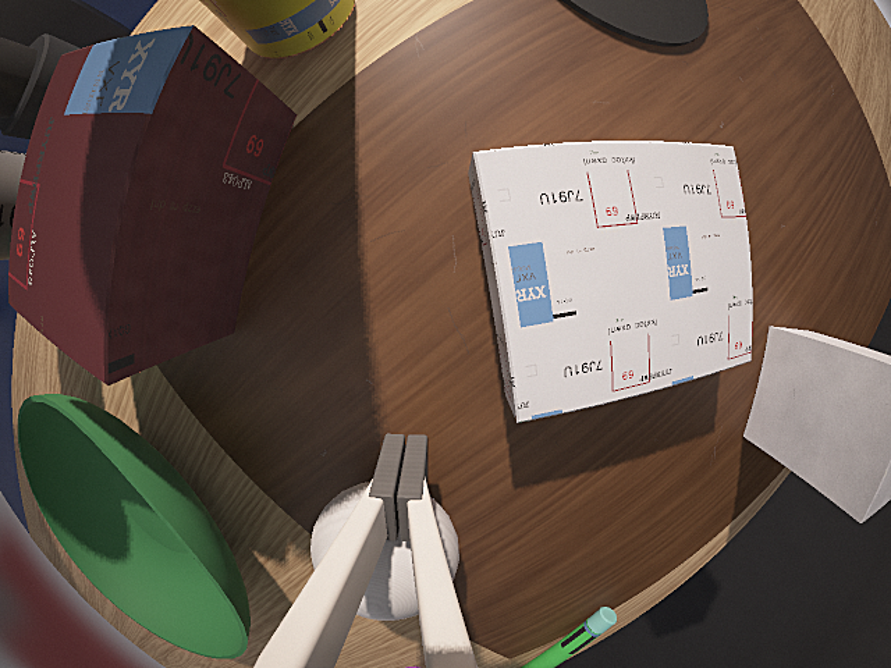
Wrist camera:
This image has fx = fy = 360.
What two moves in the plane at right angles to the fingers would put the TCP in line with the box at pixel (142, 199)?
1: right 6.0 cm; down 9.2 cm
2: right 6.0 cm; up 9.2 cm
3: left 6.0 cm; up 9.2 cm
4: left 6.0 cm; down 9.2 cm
3
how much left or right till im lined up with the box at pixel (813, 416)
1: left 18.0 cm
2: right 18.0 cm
2
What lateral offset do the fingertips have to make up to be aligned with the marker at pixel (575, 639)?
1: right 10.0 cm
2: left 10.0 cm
1
